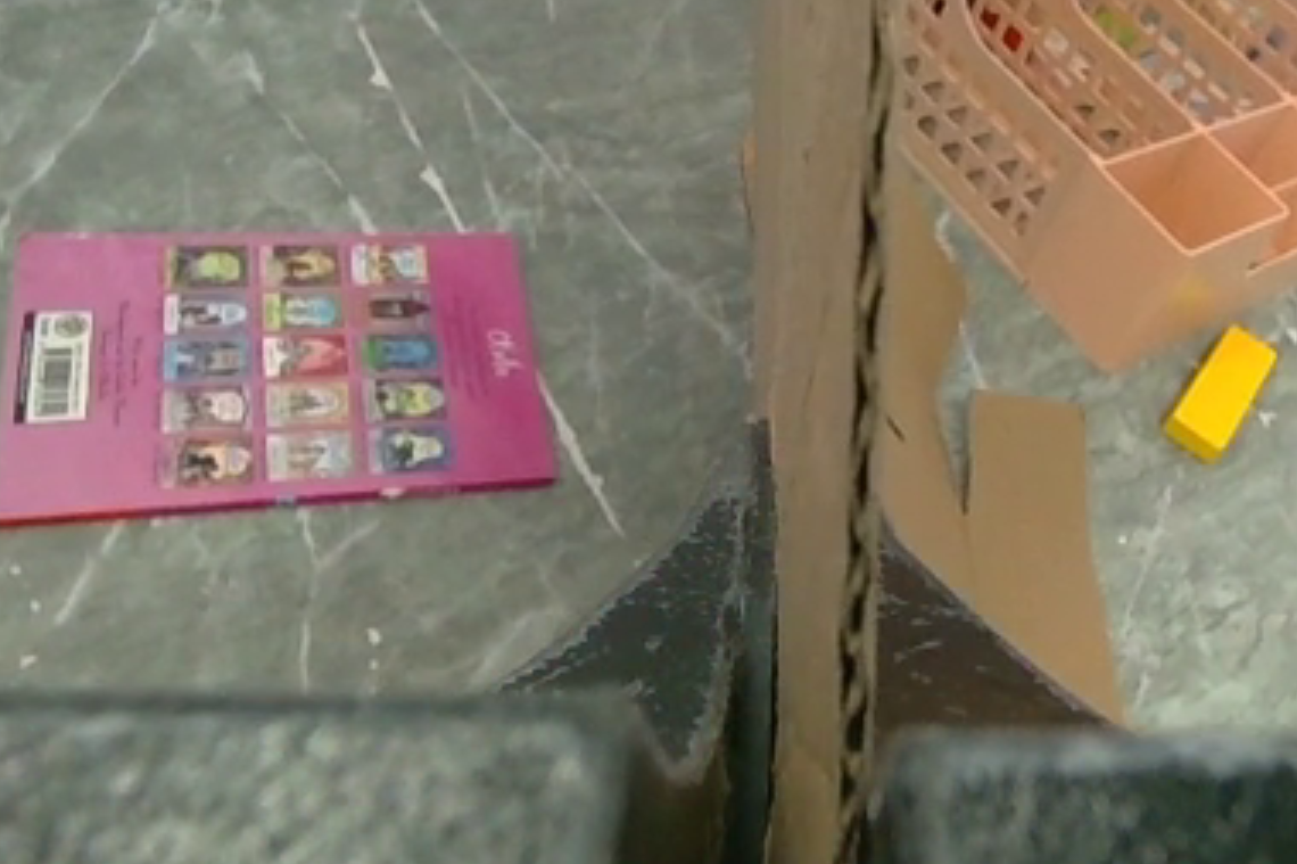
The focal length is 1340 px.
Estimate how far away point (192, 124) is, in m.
0.61
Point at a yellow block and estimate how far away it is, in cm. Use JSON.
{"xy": [1216, 397], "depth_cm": 65.6}
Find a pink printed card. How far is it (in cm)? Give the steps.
Location: (186, 373)
Opposite edges: (5, 382), (529, 344)
Size in the image = √((529 - 5)² + (382 - 344)²) = 525 px
Actual size ≈ 19.6 cm
Distance = focal length · actual size / size in the image = 1340 · 19.6 / 525 = 50.0 cm
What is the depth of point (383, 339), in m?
0.55
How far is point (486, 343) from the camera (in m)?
0.56
